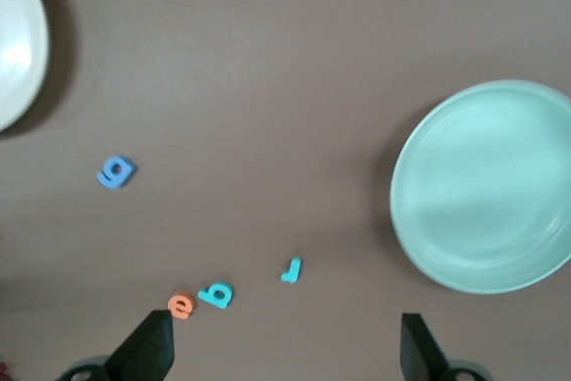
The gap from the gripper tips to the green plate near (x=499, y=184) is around 291 mm.
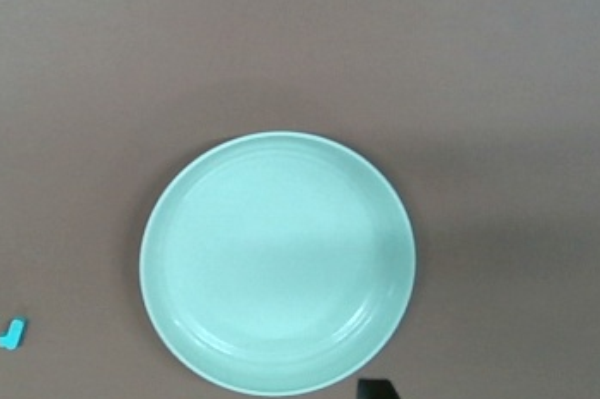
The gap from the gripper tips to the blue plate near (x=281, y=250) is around 339 mm.
